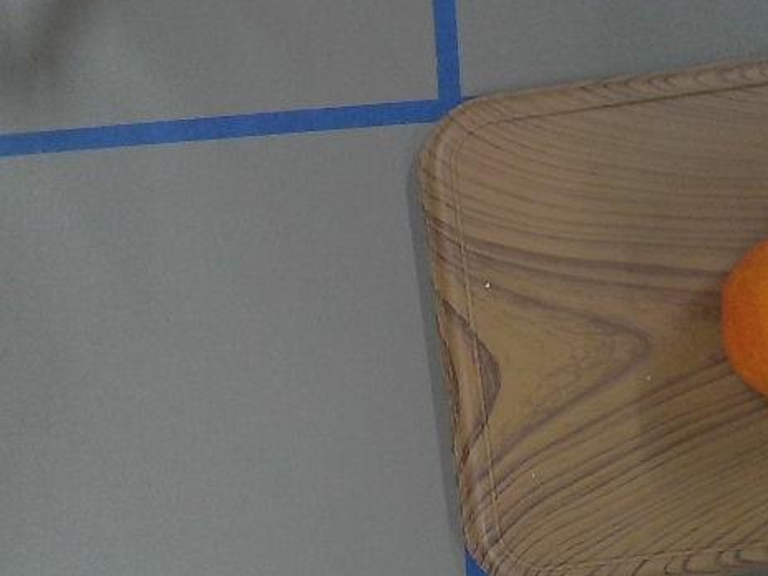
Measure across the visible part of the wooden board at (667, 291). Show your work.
True span ≈ 21.4 cm
Opposite edges: (643, 78), (701, 575)
Span in pixels = √((701 - 643)² + (575 - 78)²) = 500 px
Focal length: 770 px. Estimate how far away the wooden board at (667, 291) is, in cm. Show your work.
Distance from the camera = focal length · true span / span in pixels = 770 · 21.4 / 500 = 33.0 cm
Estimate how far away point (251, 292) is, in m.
0.351
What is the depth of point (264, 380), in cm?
35.2
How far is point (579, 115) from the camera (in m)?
0.329
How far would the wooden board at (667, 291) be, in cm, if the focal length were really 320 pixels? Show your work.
Distance from the camera = focal length · true span / span in pixels = 320 · 21.4 / 500 = 13.7 cm
